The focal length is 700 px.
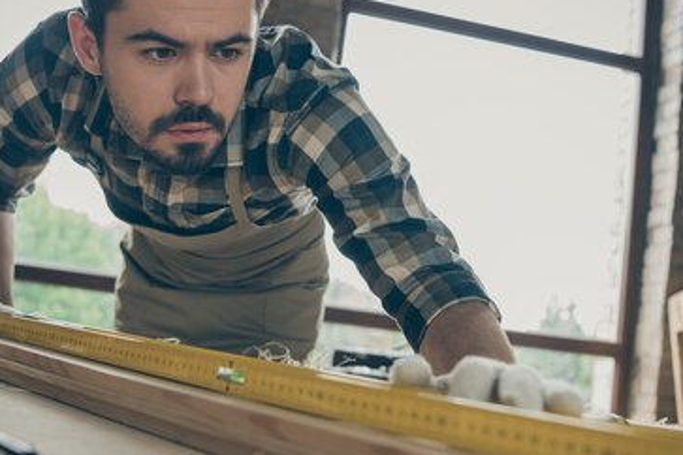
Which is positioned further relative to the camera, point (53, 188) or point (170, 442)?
point (53, 188)

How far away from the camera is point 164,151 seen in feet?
5.19

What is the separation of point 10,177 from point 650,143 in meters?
3.28

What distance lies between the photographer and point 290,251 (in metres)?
2.01

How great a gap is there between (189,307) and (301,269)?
0.34 metres

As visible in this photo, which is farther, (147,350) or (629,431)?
(147,350)

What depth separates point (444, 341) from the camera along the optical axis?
1242 mm

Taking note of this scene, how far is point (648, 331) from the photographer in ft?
12.0

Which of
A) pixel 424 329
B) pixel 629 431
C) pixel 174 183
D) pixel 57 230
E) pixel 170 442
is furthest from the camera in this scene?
pixel 57 230

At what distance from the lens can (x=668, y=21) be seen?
3.88m

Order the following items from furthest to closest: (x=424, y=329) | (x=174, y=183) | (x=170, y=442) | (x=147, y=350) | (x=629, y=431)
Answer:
(x=174, y=183) > (x=424, y=329) > (x=147, y=350) > (x=170, y=442) > (x=629, y=431)

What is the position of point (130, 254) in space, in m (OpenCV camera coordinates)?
(-0.64, 0.08, 2.10)

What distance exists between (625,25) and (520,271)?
5.22 ft

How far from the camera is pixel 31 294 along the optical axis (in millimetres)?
3394

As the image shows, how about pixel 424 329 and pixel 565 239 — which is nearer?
pixel 424 329

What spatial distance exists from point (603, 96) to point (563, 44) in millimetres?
384

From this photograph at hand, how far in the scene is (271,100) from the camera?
1.57 m

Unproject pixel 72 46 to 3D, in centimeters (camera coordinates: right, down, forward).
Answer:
(-69, -47, 178)

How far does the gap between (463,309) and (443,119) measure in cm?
261

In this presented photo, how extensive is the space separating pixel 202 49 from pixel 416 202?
57cm

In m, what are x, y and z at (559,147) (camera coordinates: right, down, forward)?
(1.22, -0.45, 3.89)

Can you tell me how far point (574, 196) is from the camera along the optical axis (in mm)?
3885

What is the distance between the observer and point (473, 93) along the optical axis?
379 centimetres
